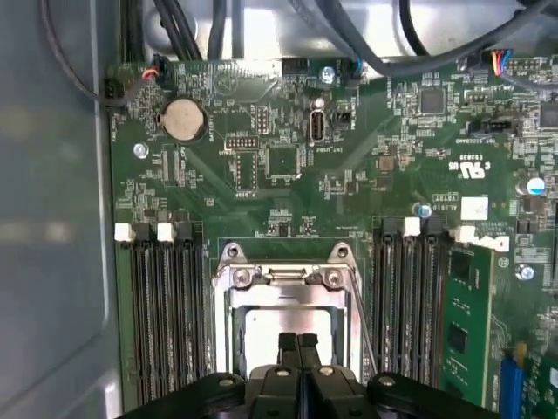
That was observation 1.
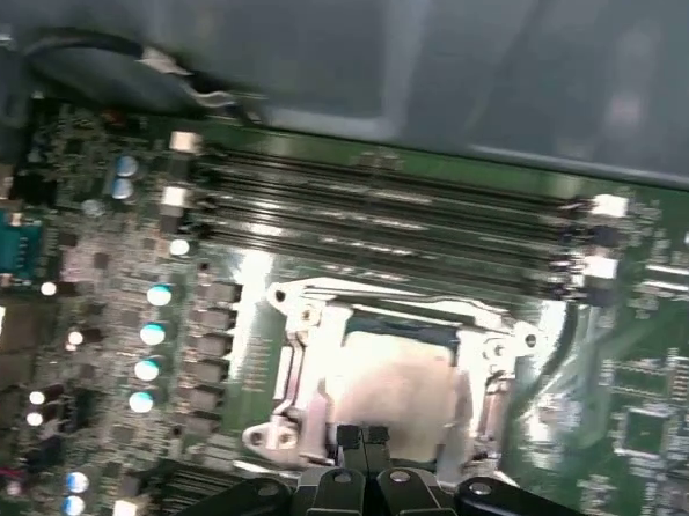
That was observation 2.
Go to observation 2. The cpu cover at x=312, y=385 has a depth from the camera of seventeen centimetres.
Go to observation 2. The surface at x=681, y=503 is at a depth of sixteen centimetres.
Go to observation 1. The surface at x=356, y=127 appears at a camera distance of seventeen centimetres.
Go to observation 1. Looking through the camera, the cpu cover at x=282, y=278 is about seventeen centimetres away.
